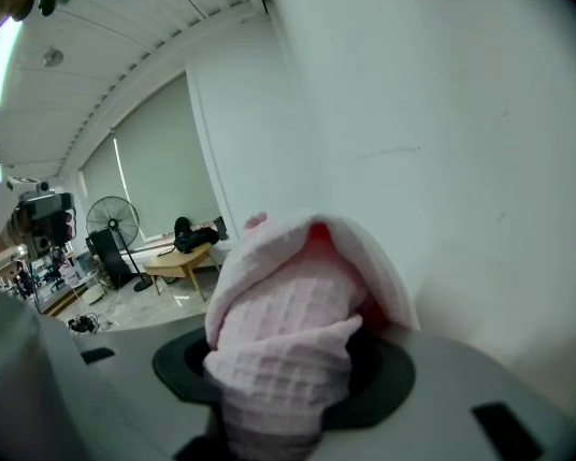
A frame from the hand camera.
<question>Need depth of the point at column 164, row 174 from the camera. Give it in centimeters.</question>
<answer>Around 164.2 cm.</answer>
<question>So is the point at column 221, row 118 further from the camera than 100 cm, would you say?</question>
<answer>Yes</answer>
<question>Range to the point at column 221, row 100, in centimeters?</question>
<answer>It's roughly 119.3 cm from the lens.</answer>
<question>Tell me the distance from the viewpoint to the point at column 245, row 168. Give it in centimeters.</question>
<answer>Estimated at 142.4 cm.</answer>
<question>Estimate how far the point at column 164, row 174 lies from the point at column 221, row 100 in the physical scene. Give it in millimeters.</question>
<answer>The distance is about 1140 mm.</answer>
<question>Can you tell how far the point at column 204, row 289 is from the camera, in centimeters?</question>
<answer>Depth: 173.7 cm.</answer>
